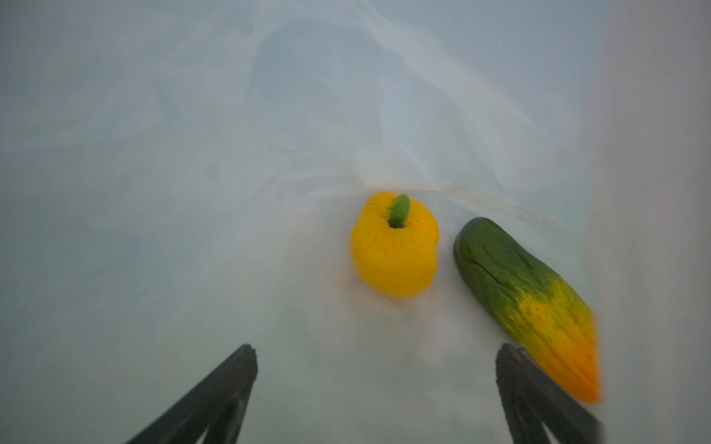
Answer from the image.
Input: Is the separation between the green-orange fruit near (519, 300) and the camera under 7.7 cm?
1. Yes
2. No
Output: 2
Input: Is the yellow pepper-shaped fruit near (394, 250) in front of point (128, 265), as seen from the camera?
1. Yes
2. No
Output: 1
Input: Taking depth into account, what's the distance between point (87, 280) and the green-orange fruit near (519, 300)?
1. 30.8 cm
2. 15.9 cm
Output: 1
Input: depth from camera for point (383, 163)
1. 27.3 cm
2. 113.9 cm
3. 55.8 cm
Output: 1
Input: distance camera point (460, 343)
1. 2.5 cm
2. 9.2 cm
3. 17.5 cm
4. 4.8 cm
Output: 3
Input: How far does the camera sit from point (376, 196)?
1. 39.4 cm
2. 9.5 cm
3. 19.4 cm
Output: 3
